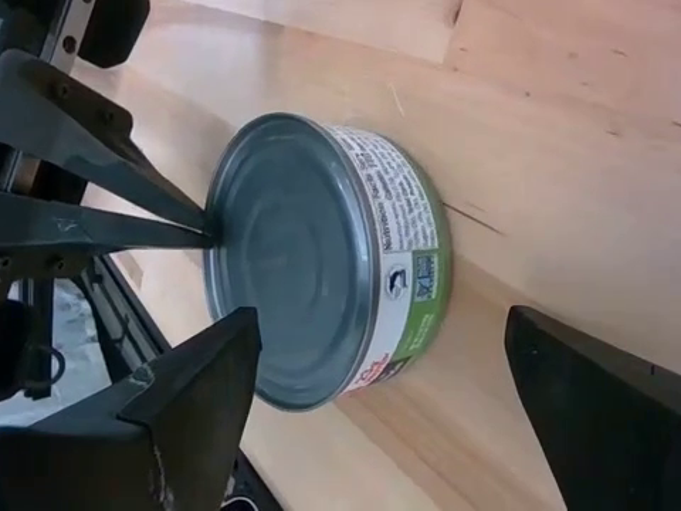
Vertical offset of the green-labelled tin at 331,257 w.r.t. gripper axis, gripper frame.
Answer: A correction of 0.5 inches up.
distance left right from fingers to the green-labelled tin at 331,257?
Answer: Roughly 0.6 inches left for the green-labelled tin at 331,257.
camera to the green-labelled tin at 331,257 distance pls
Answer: Around 4.7 inches.
